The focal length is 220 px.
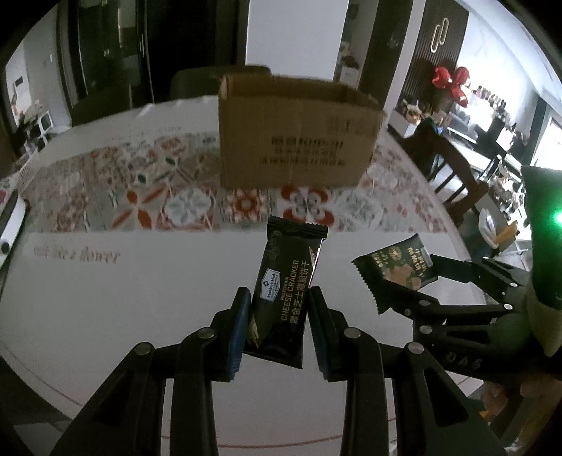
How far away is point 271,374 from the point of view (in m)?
0.183

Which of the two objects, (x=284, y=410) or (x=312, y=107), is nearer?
(x=284, y=410)

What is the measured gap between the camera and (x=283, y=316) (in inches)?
4.23

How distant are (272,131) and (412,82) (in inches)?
103.28

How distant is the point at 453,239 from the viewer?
0.317 metres

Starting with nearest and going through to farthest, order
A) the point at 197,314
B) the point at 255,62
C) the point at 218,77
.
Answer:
the point at 197,314 < the point at 218,77 < the point at 255,62

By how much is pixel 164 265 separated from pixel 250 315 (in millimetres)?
185

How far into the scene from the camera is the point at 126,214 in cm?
28.1

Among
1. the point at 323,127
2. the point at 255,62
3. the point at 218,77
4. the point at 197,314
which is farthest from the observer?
the point at 255,62

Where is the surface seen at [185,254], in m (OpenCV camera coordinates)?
(-0.116, 0.019, 0.253)

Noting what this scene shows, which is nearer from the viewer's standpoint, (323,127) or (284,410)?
(284,410)

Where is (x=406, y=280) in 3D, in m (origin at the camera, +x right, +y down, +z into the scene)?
(0.106, 0.034, 0.153)

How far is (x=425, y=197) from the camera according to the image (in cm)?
37.8

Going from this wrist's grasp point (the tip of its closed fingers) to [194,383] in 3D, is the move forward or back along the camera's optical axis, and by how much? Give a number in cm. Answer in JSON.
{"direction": "back", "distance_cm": 8.1}

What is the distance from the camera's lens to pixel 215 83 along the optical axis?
1.921 feet

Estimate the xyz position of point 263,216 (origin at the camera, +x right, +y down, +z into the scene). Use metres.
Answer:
(-0.020, -0.030, 0.299)

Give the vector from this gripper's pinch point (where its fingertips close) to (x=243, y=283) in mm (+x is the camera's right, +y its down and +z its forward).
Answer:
(-39, 17, 109)

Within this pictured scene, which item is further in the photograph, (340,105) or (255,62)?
(255,62)

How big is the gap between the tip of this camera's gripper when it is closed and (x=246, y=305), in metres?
0.035

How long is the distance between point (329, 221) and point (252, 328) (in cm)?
23.1

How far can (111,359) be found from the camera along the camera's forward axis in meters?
0.161

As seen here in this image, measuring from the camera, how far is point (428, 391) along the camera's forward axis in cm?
4.2

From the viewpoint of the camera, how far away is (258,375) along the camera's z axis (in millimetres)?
182

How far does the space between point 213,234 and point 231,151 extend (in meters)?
0.113

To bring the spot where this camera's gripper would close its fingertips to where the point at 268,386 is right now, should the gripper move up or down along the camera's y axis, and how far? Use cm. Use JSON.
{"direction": "down", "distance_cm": 11.0}

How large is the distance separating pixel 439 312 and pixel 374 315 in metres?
0.138

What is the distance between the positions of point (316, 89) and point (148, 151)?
368 mm
